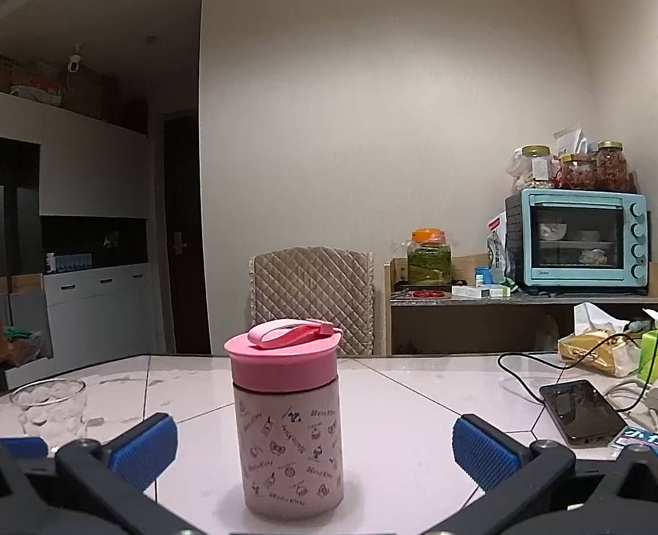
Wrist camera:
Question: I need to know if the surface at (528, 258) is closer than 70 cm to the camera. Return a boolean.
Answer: False

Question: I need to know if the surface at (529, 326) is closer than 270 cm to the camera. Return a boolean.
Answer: True

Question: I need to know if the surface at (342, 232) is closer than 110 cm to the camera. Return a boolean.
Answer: False

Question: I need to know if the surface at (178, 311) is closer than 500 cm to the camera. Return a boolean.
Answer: True

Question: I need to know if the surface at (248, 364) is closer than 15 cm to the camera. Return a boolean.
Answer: False

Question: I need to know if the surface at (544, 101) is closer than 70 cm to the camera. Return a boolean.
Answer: False

